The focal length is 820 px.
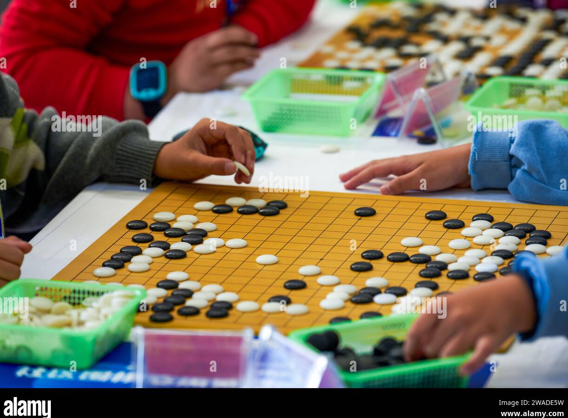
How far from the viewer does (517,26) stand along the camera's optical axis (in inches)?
94.1

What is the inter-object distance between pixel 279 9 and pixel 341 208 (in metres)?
1.22

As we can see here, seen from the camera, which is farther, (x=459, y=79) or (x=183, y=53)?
(x=183, y=53)

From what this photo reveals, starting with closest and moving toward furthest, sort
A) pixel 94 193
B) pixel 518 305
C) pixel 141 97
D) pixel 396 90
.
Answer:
pixel 518 305 → pixel 94 193 → pixel 396 90 → pixel 141 97

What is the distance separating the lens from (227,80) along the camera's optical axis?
214 centimetres

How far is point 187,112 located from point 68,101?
34 centimetres

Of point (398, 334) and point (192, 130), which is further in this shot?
point (192, 130)

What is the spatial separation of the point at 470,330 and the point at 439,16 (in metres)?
1.82

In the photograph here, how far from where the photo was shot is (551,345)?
965 mm

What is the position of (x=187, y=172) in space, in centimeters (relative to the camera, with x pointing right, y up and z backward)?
(-17, 6, -145)

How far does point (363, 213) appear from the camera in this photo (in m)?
1.31

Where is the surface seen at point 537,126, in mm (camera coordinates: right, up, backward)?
(433, 141, -1406)

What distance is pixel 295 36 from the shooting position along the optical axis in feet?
8.09

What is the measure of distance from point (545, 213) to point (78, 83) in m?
1.21

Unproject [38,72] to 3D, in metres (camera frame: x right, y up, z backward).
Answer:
(-0.60, 0.33, -2.02)

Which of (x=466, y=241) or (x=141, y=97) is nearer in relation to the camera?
(x=466, y=241)

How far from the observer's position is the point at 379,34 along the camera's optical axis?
239 cm

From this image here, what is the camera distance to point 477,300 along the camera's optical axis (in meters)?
0.87

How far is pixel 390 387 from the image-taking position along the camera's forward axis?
0.83 m

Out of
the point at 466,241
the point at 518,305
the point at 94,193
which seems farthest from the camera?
the point at 94,193

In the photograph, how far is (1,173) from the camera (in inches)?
59.2

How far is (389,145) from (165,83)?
0.68m

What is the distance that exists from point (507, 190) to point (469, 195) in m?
0.07
